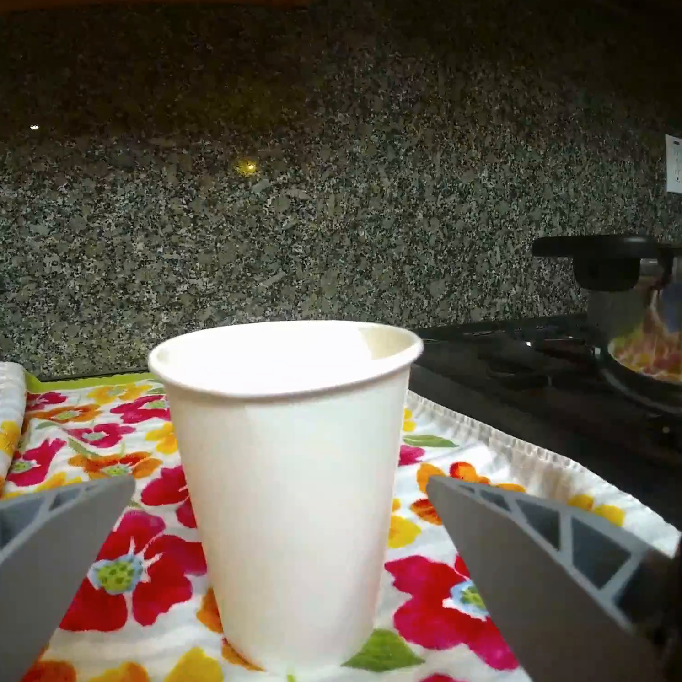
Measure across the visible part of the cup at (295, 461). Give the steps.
Real span ≈ 12.1 cm
Edge pixels: (282, 321), (314, 665)
Span in the image = sqrt((314 - 282)^2 + (665 - 321)^2) = 345 px
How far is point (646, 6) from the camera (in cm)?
61.8
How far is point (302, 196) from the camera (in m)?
0.573
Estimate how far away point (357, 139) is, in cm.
57.4
